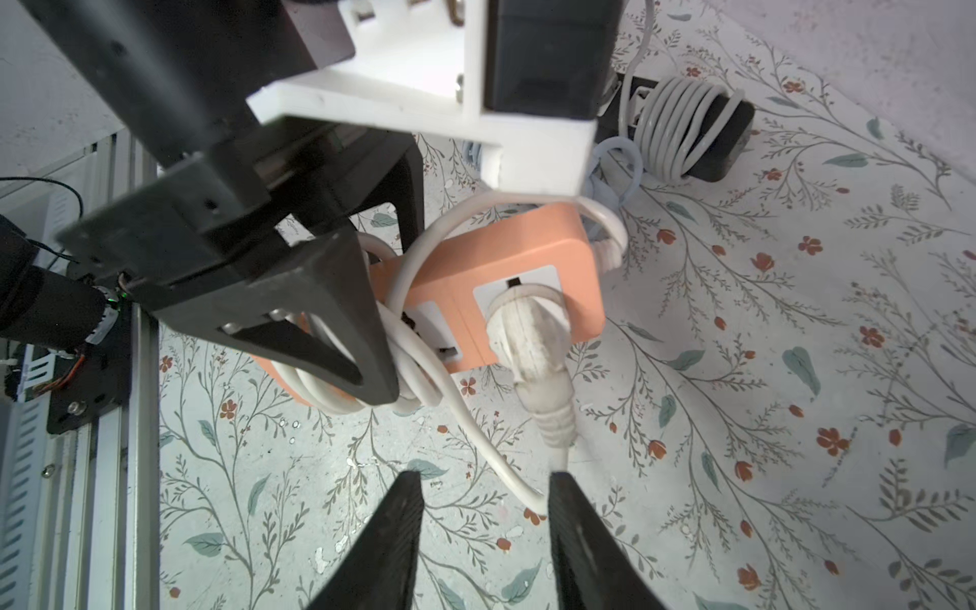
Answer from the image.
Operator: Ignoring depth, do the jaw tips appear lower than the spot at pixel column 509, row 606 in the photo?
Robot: No.
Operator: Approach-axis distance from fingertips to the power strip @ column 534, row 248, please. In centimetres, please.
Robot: Close to 5.3 cm.
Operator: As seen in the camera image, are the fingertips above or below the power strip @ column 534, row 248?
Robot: In the camera image, the fingertips are below the power strip @ column 534, row 248.
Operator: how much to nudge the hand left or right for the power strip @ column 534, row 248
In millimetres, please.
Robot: Roughly 17 mm right for the power strip @ column 534, row 248.
